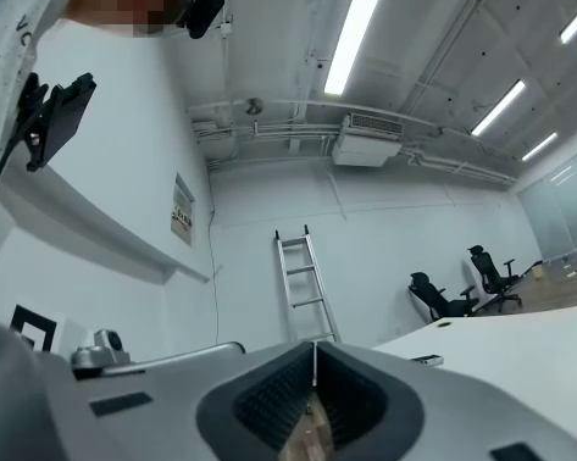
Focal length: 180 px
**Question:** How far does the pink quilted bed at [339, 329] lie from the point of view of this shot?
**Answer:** This image doesn't seem to have a pink quilted bed in it.

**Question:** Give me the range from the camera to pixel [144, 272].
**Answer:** 1.05 meters

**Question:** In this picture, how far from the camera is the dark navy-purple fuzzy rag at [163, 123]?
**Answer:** I can't tell, because I don't see any dark navy-purple fuzzy rag.

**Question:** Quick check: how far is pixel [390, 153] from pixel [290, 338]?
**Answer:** 2.96 meters

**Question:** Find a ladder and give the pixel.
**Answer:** [305, 289]

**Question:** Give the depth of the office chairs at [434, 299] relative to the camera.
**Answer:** 1.74 meters

